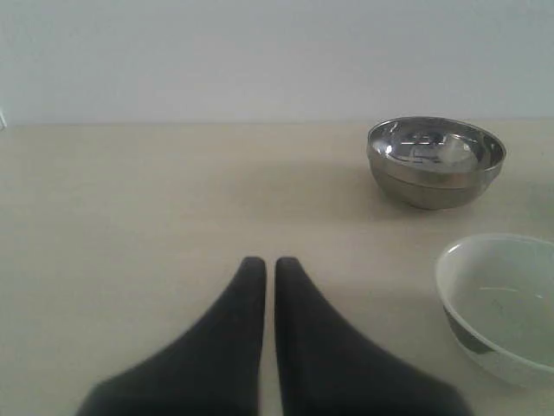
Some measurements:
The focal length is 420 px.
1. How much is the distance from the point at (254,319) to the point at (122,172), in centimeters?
51.8 cm
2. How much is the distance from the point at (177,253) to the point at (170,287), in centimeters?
4.5 cm
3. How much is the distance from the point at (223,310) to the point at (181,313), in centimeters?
28.9 cm
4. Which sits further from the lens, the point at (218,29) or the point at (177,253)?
the point at (218,29)
